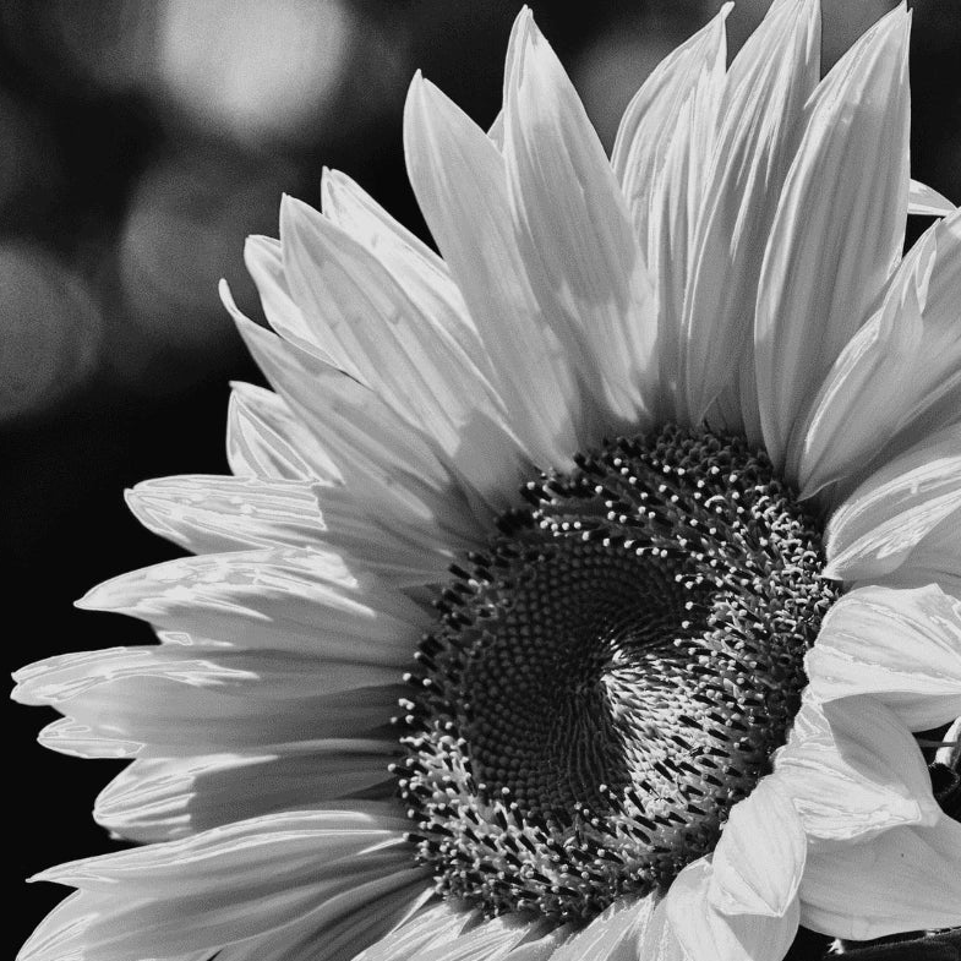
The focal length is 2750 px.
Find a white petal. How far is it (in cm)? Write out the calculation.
Pixel: (578, 234)
Edge pixels: (522, 12), (637, 425)
Span in pixels = √((637 − 522)² + (425 − 12)²) = 429 px
Physical span ≈ 6.4 cm
Distance = focal length × physical span ÷ span in pixels = 2750 × 6.4 ÷ 429 = 41.0 cm
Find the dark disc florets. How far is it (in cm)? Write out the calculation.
Pixel: (612, 676)
Edge pixels: (465, 897), (755, 446)
Span in pixels = √((755 − 465)² + (897 − 446)²) = 536 px
Physical span ≈ 8.5 cm
Distance = focal length × physical span ÷ span in pixels = 2750 × 8.5 ÷ 536 = 43.6 cm
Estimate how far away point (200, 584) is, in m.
0.43
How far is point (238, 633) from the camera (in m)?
0.43
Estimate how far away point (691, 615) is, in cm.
43.3
